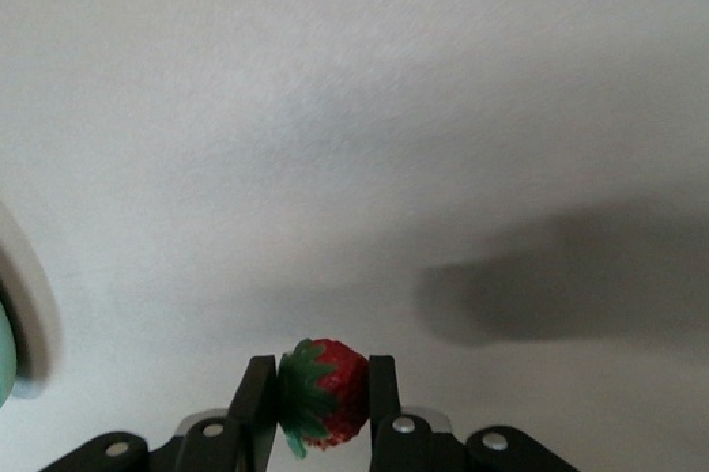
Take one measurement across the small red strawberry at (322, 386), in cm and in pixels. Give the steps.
Physical size ≈ 3.1 cm
Edge pixels: (322, 339), (322, 449)
Apparent size = 449 - 339 = 110 px
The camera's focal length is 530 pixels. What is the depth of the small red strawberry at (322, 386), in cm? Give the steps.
Distance = focal length × physical size / apparent size = 530 × 3.1 / 110 = 14.9 cm
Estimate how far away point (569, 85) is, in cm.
14.6
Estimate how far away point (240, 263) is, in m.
0.238
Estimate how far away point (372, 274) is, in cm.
20.3
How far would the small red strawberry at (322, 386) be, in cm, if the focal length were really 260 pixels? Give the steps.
Distance = focal length × physical size / apparent size = 260 × 3.1 / 110 = 7.3 cm
